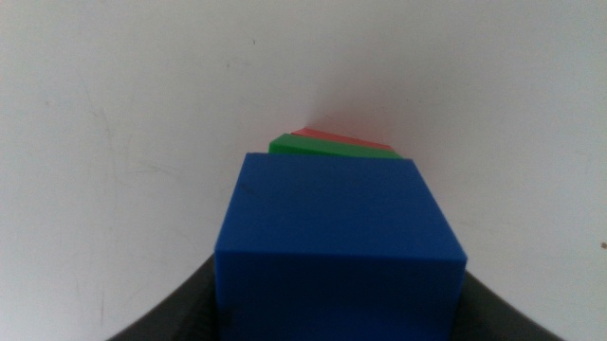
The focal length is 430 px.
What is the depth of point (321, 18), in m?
0.23
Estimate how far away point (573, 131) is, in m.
0.23
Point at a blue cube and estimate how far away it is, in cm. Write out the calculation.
Position in the image: (339, 236)
Edge pixels: (215, 247), (460, 247)
Size in pixels = 460 − 215 = 245 px
Actual size ≈ 5.0 cm
Distance from the camera = focal length × actual size ÷ size in pixels = 430 × 5.0 ÷ 245 = 8.8 cm
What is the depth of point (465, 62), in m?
0.23
